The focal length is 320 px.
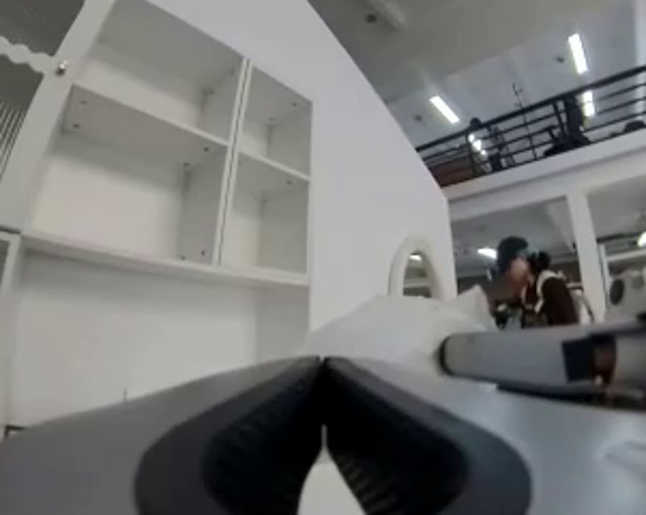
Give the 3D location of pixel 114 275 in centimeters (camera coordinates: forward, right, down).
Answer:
(75.5, -53.3, 6.3)

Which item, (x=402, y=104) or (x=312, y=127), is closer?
(x=312, y=127)

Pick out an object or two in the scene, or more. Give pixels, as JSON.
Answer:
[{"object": "pack", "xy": [374, 327]}]

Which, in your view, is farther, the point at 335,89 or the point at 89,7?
the point at 335,89

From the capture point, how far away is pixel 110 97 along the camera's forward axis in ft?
1.789

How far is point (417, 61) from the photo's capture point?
468.3cm

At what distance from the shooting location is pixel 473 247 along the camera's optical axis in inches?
205.52

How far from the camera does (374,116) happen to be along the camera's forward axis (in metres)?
1.837

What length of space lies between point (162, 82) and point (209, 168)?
0.366 m

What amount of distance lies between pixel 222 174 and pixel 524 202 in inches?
147.55

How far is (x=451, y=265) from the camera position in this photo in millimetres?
2356

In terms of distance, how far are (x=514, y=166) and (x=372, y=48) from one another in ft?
9.573

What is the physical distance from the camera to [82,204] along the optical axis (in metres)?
0.701

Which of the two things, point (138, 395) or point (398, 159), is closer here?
point (138, 395)

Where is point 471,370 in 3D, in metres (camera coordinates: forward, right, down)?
(0.165, 0.078, 0.062)

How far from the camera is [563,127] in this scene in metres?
3.328

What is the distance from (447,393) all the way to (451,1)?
18.915 ft

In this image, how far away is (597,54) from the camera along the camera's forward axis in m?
4.006
